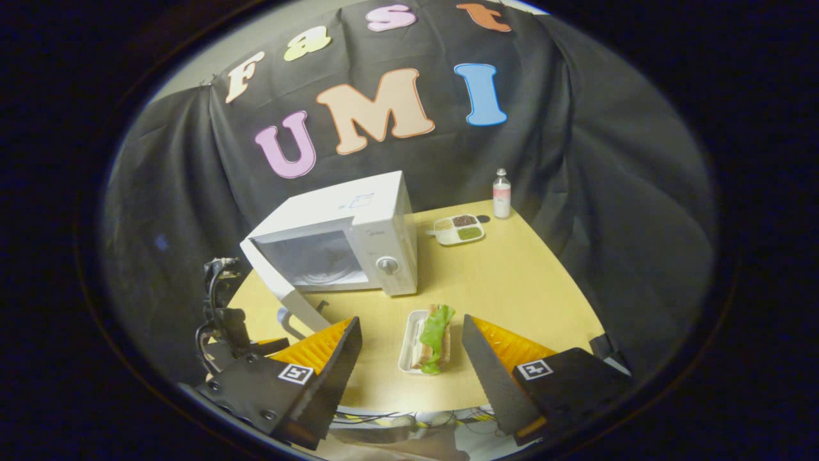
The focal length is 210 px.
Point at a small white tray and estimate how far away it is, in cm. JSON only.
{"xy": [410, 346], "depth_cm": 35.6}
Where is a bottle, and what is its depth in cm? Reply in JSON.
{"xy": [501, 193], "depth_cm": 61.6}
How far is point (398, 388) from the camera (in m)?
0.281
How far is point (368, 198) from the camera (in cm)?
44.2
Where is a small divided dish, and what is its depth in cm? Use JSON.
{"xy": [458, 229], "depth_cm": 65.7}
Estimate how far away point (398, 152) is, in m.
0.683
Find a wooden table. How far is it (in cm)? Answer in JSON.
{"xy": [511, 282], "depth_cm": 44.0}
